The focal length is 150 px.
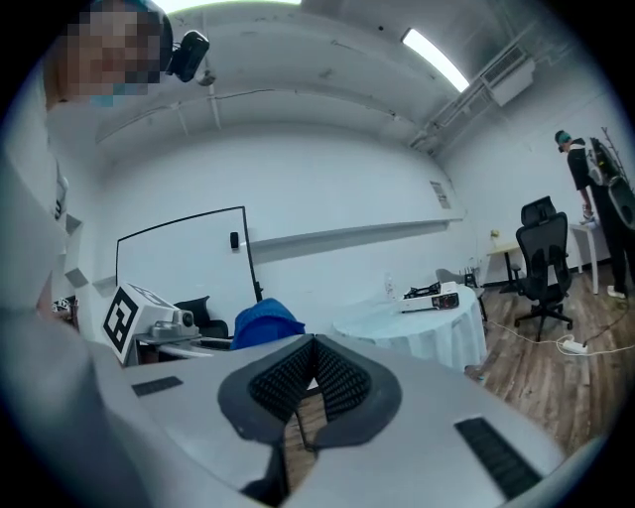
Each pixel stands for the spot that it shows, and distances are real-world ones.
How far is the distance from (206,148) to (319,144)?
128.3cm

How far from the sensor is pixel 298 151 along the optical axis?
56.66 inches

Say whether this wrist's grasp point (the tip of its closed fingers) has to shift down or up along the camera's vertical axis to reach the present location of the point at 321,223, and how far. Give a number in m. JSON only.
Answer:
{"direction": "up", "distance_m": 0.368}

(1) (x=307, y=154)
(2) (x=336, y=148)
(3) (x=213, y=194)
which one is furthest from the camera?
(2) (x=336, y=148)

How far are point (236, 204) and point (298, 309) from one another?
1036 mm

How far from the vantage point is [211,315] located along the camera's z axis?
0.796 meters

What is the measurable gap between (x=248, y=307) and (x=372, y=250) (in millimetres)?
1328

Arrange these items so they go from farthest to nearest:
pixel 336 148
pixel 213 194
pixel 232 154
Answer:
1. pixel 336 148
2. pixel 232 154
3. pixel 213 194

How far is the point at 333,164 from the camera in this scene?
1527 millimetres

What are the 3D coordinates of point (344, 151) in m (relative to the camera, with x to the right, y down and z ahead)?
(0.342, -1.360, 1.639)

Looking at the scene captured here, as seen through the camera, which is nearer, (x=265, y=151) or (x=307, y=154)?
(x=265, y=151)

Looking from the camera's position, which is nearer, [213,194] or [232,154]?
[213,194]

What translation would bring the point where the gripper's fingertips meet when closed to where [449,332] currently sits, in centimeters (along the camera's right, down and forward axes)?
(55.9, 25.5, 36.1)

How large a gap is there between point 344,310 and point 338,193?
114.5 cm

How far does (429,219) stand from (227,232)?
2.414m

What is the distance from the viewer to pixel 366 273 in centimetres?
151.5

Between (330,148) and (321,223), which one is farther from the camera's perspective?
(330,148)

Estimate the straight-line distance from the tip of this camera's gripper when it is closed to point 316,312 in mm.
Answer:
1258

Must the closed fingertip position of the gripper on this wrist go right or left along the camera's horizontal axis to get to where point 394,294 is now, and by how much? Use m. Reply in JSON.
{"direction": "right", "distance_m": 0.594}

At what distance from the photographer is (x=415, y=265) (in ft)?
5.748

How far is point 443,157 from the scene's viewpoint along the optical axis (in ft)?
7.525

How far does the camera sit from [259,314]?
5.30 inches

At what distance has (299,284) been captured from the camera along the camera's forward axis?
130.4 centimetres

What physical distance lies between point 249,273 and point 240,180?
897 mm

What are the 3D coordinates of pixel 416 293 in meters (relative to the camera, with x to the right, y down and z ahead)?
(0.601, 0.208, 0.809)

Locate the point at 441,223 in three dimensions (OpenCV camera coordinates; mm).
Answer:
(2159, -620, 2159)

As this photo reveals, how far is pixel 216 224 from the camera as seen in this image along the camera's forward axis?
913 millimetres
